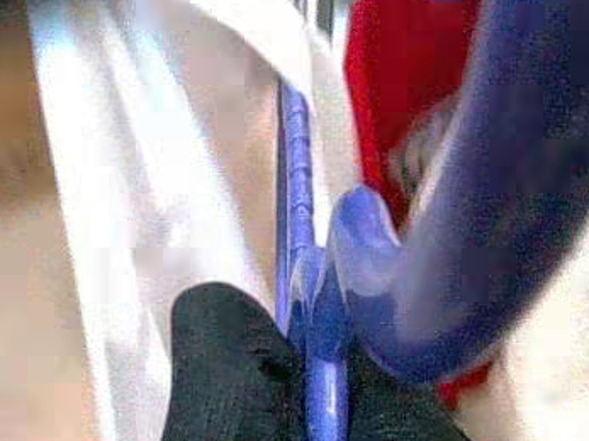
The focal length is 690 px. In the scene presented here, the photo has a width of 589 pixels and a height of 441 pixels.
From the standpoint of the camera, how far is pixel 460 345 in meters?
0.060

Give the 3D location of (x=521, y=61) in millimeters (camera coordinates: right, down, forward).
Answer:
(17, -12, 53)

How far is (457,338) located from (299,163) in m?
0.092

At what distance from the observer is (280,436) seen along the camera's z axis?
0.063 metres

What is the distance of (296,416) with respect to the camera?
6.9cm

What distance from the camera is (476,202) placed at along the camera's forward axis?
55 mm

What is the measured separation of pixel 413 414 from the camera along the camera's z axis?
0.216 feet

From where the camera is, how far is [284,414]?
0.067 m

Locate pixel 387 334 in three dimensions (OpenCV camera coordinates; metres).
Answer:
(0.008, 0.010, 0.060)

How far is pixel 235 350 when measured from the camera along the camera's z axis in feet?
0.242

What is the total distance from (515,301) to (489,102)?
0.67 inches

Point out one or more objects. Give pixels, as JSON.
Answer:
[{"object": "purple hanger", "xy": [515, 122]}]

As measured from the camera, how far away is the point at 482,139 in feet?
0.178
